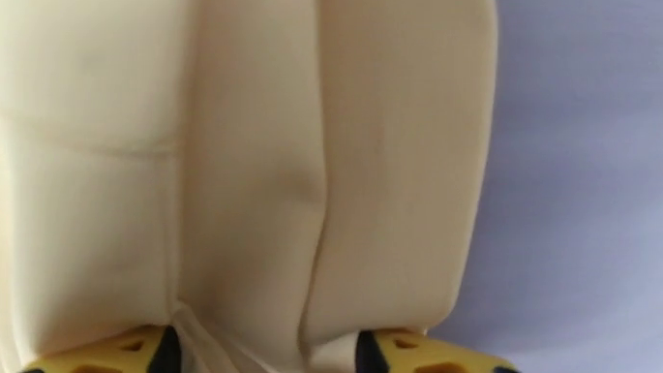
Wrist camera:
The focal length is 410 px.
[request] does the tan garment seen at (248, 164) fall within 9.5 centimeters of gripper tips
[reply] Yes.
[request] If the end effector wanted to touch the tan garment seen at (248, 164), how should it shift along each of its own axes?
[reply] 0.8 centimeters to the left; 4.3 centimeters up; 1.4 centimeters forward.
